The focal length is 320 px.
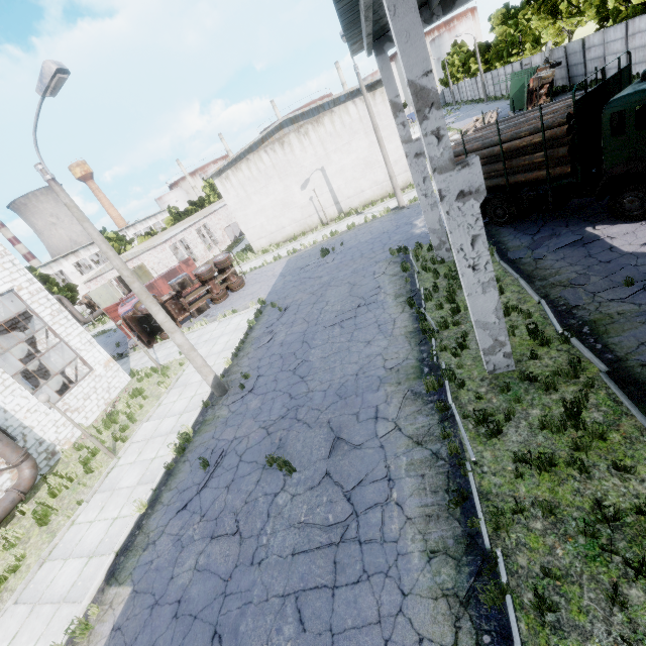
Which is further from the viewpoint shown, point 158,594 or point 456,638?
point 158,594

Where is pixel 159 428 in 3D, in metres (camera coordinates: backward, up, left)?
(-12.71, -4.15, 6.42)

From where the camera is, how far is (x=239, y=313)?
19625 millimetres

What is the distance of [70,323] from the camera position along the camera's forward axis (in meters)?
16.7

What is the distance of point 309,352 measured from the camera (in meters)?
12.4

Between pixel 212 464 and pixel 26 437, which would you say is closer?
pixel 212 464

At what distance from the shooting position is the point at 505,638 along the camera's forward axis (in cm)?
426

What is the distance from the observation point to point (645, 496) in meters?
4.63

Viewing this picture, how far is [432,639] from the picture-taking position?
455 cm

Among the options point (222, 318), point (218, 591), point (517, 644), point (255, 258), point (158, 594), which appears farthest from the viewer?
point (255, 258)

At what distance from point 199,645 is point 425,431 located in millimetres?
5838

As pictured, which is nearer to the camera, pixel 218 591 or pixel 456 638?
pixel 456 638

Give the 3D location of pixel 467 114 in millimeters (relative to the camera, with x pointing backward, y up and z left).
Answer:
(-49719, 32084, -22296)

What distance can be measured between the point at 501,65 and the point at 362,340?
71946 mm

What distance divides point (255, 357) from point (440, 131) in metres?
11.0

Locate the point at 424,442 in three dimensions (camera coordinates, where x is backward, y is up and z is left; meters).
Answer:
(-7.12, -2.64, -2.24)

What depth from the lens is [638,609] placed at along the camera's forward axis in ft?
13.0

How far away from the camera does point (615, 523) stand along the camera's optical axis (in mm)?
4699

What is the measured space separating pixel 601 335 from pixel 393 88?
9601mm

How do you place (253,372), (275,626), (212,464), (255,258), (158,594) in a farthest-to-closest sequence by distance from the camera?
(255,258) → (253,372) → (212,464) → (158,594) → (275,626)

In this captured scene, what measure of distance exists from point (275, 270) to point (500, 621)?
22661 mm

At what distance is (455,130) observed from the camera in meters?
40.5

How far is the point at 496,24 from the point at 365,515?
69.0 meters
